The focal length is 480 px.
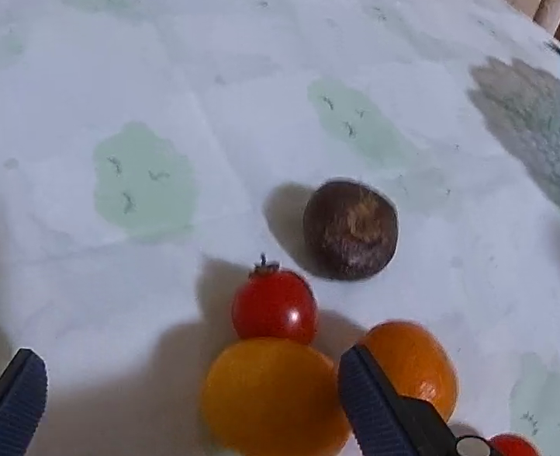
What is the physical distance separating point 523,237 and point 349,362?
165 millimetres

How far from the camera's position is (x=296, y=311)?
0.149 metres

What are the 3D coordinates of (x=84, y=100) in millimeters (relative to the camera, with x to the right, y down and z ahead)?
(-98, -66, 223)

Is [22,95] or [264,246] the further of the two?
[22,95]

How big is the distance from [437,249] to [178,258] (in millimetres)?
115

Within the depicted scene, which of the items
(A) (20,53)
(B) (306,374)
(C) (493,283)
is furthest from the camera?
(A) (20,53)

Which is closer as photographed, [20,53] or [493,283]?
[493,283]

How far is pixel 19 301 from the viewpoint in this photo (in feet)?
0.489

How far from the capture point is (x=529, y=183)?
0.862ft

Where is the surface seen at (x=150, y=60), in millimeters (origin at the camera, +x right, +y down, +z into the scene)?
(-72, -96, 255)

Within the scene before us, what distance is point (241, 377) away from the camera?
12.3 cm

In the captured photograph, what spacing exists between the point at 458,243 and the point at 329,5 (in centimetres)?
23.1

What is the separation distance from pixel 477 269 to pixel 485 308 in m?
0.020

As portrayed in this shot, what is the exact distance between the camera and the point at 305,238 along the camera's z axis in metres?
0.197

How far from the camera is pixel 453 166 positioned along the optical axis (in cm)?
25.2

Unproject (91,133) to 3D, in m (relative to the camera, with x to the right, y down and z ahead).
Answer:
(-0.088, -0.045, 0.209)

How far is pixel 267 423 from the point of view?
0.118m

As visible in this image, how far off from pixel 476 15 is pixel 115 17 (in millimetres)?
362

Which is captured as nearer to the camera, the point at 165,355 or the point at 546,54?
the point at 165,355

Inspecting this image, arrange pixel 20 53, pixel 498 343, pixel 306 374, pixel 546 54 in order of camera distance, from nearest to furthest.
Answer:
pixel 306 374, pixel 498 343, pixel 20 53, pixel 546 54

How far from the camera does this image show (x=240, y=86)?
0.255m

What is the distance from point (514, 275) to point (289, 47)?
19.3cm

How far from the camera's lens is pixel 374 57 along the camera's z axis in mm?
311
